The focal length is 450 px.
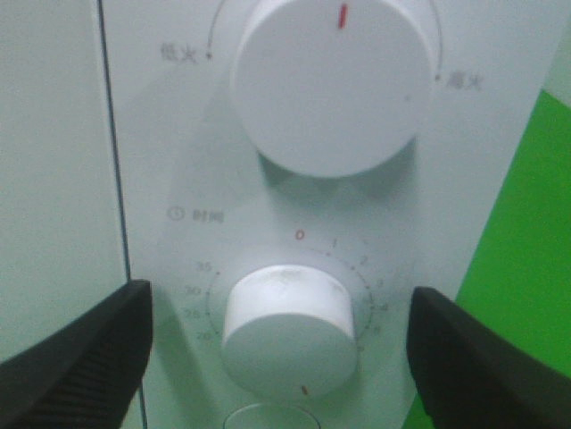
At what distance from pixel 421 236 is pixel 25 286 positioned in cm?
11.0

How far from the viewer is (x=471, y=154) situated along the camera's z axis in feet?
0.347

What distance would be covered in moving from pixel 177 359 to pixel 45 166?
71mm

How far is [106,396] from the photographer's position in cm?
8.9

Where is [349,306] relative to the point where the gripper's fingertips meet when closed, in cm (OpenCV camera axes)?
(1.7, -0.2, 0.3)

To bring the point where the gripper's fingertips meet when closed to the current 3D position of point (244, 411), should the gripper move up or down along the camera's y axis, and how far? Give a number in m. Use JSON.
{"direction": "down", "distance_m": 0.042}

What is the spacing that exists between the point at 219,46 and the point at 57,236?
0.067 m

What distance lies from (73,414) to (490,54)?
103 mm

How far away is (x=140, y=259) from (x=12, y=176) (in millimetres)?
37

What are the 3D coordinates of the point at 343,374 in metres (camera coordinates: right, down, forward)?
(0.015, 0.048, 0.122)

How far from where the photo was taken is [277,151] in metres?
0.087

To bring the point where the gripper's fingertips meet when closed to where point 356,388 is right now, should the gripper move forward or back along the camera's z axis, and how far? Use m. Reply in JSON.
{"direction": "forward", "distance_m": 0.029}

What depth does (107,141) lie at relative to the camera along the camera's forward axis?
0.104 meters

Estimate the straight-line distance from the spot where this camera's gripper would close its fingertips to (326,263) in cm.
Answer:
1.7

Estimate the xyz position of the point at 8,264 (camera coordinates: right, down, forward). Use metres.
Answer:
(-0.075, 0.018, 0.123)

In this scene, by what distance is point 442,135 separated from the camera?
4.06 inches

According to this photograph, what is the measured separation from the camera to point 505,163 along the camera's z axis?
0.352ft

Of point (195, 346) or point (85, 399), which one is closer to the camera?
point (85, 399)

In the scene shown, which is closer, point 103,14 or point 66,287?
point 103,14

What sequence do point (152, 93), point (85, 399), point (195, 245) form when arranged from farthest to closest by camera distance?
point (195, 245)
point (152, 93)
point (85, 399)

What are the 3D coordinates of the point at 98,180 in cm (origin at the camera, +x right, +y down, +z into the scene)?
(-4.6, -0.4, 10.9)

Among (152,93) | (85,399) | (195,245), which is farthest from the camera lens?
(195,245)

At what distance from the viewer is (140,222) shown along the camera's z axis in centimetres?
11.6

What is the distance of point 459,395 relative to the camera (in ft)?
0.313

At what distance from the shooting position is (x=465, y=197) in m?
0.112

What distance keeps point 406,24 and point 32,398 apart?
8.1cm

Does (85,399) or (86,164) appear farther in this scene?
(86,164)
